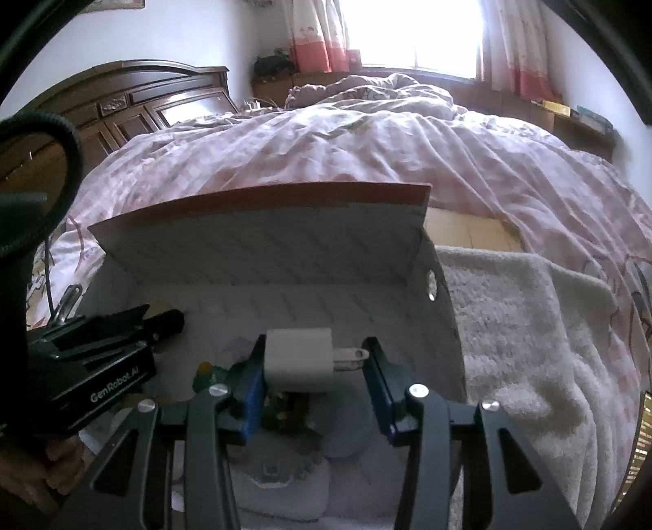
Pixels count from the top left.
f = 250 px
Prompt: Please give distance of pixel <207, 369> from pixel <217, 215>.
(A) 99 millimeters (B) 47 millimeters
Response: A

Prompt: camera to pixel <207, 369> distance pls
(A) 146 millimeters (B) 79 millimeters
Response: A

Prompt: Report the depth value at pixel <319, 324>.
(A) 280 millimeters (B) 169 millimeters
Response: B

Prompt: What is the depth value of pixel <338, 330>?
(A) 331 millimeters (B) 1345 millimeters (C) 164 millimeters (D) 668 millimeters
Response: C

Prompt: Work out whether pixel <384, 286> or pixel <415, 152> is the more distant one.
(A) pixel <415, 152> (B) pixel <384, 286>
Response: A

